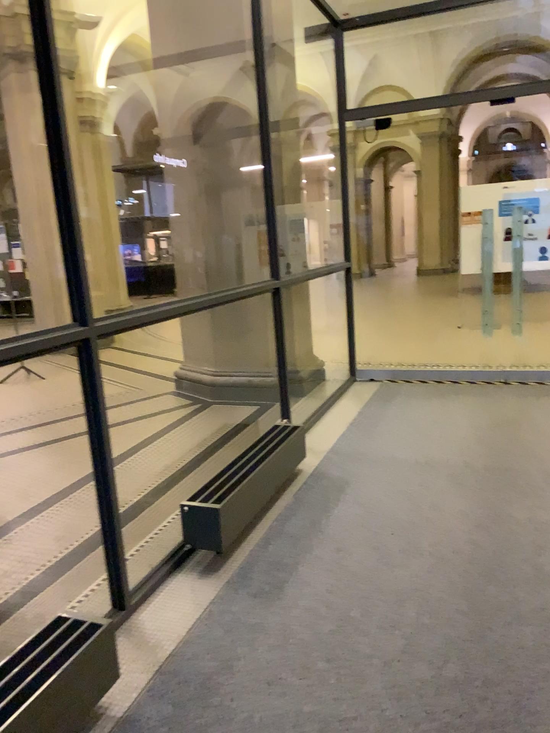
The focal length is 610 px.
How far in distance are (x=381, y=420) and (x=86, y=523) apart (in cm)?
222

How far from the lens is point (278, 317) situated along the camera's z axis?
4.00 m

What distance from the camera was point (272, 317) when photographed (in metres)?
3.98

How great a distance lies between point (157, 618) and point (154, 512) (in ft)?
3.26

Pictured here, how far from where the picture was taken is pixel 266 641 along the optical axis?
2.13m

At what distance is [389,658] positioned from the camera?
201cm

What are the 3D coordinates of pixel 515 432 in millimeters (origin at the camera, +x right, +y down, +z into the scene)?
(1612, 493, 4051)

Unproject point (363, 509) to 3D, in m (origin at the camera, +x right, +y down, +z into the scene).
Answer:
(0.46, 0.77, 3.09)

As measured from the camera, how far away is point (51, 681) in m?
1.65

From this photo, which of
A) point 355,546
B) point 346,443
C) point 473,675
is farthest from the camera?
point 346,443

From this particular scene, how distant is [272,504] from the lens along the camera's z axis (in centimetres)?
323

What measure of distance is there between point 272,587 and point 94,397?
3.43 feet

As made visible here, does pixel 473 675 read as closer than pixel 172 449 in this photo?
Yes

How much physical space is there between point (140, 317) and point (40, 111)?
2.67 ft

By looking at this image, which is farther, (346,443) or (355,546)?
(346,443)

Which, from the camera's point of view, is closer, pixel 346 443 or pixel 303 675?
pixel 303 675

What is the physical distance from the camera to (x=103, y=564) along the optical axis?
8.18 feet

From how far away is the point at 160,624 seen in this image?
7.46 feet

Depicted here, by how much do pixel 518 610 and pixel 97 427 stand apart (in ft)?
5.45

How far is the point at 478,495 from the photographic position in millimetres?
3158

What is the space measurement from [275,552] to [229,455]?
62cm

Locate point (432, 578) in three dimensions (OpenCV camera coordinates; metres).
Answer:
(0.64, 0.89, 2.44)

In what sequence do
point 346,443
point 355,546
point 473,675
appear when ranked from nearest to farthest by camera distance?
point 473,675 → point 355,546 → point 346,443
